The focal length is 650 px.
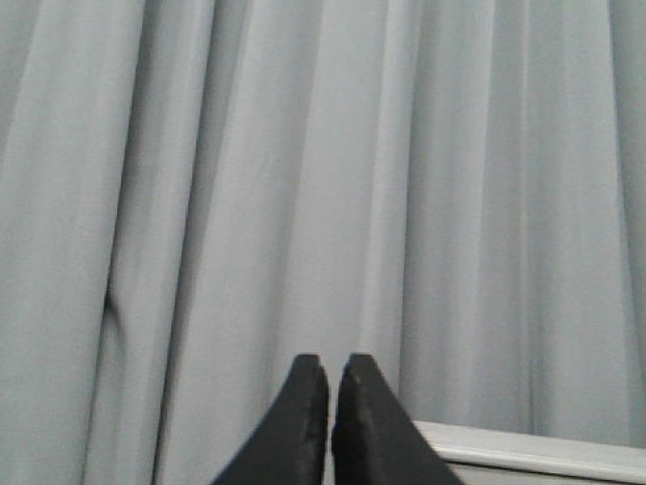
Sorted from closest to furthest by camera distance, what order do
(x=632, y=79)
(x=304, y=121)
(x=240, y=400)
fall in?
(x=240, y=400), (x=304, y=121), (x=632, y=79)

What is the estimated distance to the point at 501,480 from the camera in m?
0.414

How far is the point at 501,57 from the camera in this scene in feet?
2.638

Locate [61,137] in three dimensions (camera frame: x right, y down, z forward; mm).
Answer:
(-288, -116, 720)

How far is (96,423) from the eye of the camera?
695 millimetres

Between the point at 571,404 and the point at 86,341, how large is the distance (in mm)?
532

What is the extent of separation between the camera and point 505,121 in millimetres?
793

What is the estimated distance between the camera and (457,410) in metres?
0.716

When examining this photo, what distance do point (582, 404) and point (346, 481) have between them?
0.705m

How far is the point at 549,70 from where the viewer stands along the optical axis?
0.817 m

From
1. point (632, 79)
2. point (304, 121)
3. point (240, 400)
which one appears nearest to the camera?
point (240, 400)

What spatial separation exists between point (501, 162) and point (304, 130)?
0.797ft

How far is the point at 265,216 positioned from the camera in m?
0.728

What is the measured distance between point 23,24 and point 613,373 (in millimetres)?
787

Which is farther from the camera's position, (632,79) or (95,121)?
(632,79)

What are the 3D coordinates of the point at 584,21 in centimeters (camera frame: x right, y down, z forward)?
(33.0, -27.9, 80.7)

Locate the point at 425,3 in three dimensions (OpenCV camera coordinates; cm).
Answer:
(13.2, -30.9, 82.5)

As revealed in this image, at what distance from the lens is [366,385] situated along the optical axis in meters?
0.099

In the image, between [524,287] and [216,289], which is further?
[524,287]

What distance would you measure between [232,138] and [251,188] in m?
0.062

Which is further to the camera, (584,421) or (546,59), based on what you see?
(546,59)

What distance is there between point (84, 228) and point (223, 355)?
0.658 ft

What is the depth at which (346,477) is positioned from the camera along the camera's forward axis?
99 mm
